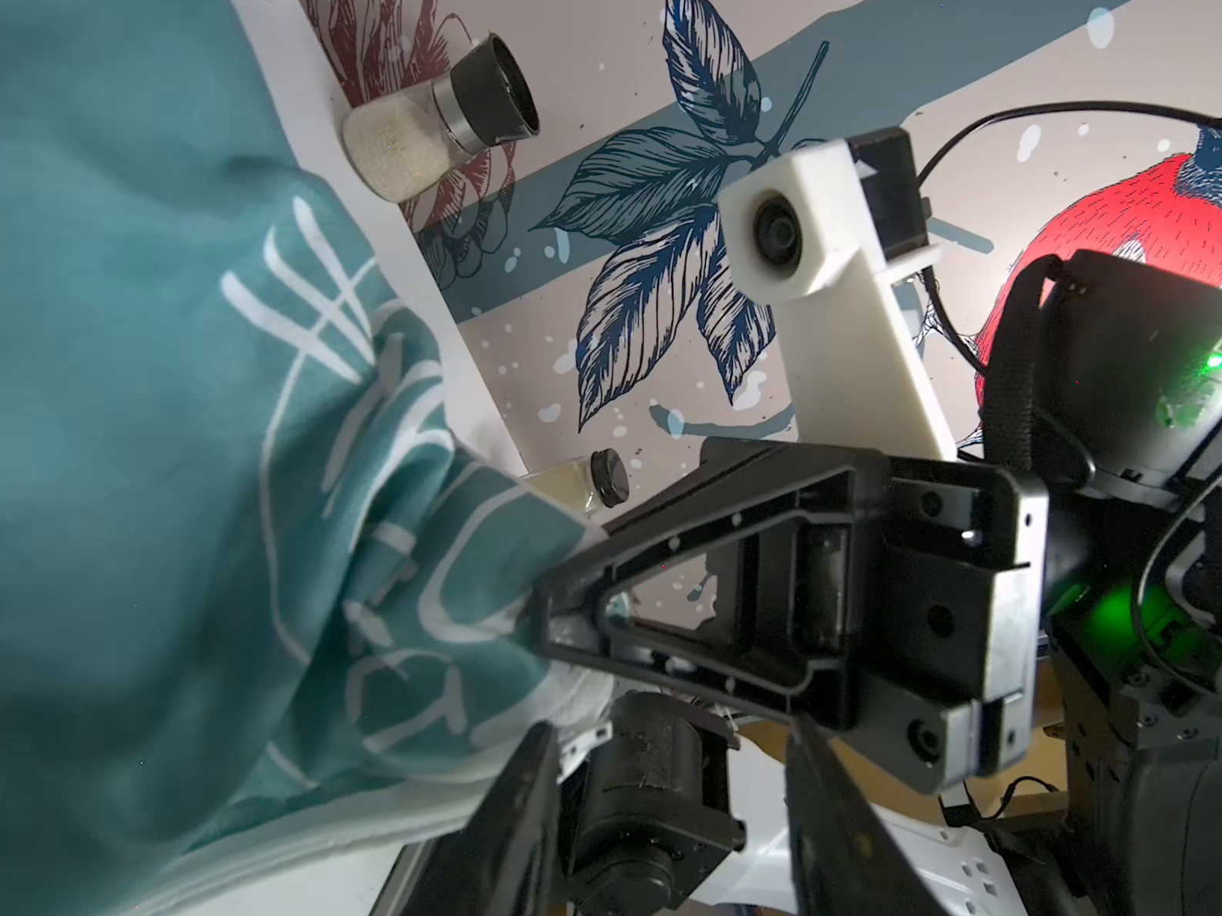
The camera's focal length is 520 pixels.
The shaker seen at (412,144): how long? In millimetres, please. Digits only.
138
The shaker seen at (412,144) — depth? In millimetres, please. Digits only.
377
